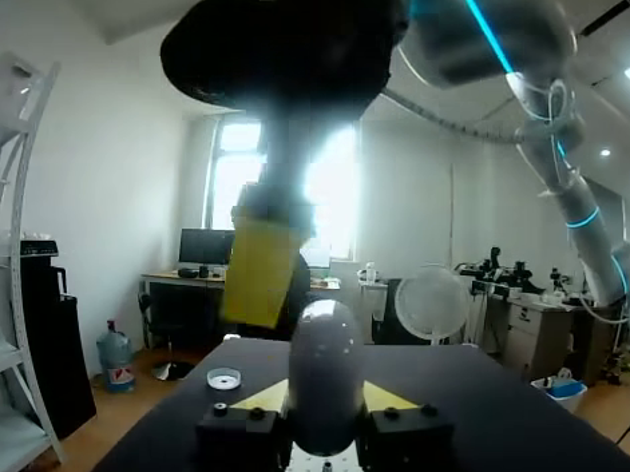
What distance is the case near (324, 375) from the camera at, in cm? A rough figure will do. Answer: Around 8 centimetres.
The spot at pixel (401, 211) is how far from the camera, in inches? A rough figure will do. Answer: Around 111 inches.
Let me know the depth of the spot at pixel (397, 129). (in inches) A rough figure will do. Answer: Around 113 inches.
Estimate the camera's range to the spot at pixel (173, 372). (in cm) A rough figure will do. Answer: Around 176 centimetres.
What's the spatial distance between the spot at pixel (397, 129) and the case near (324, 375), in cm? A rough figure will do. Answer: Around 319 centimetres.
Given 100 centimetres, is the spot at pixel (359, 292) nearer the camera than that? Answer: No.
